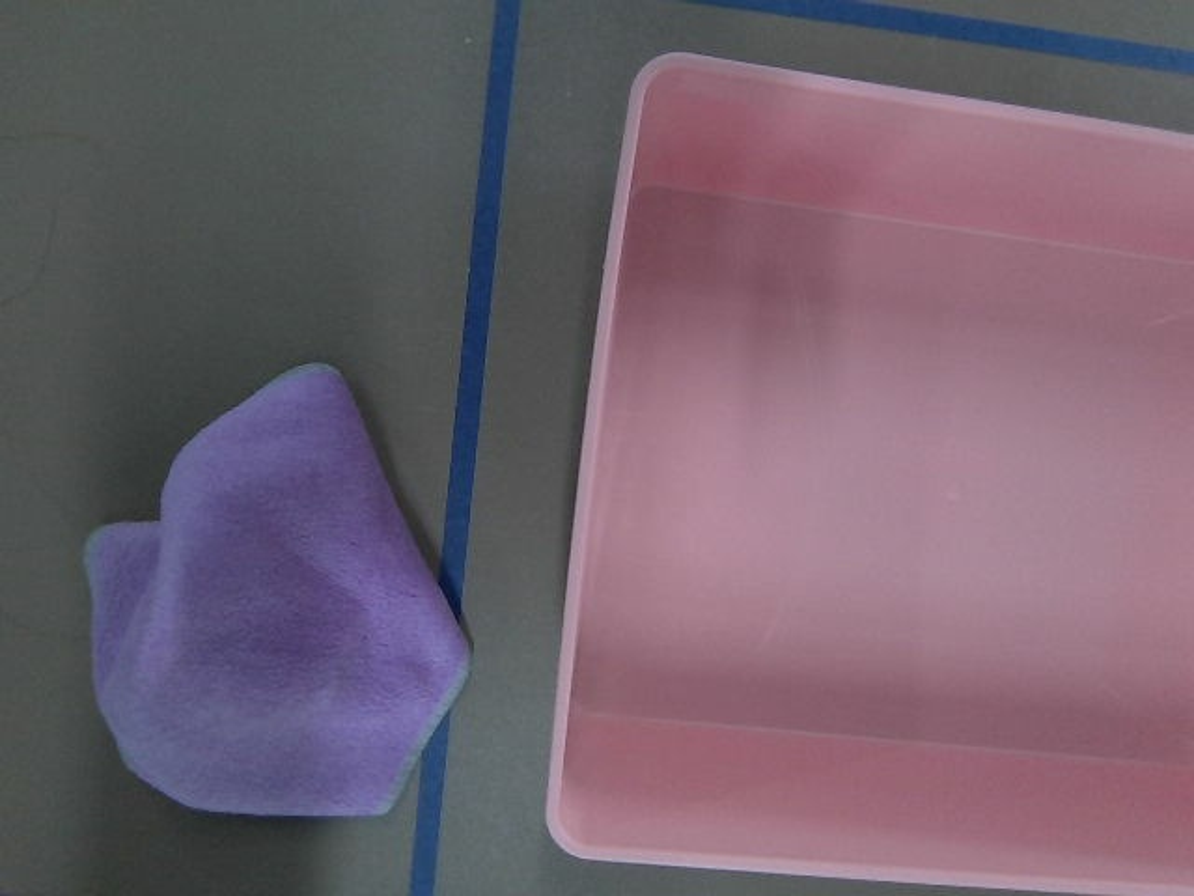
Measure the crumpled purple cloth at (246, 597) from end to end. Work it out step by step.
True size ≈ 15.3 cm
Edge pixels: (179, 452), (348, 816)
Size in the image = √((348 - 179)² + (816 - 452)²) = 401 px
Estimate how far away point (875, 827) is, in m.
0.296
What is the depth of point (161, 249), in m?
0.340
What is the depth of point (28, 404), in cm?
33.8
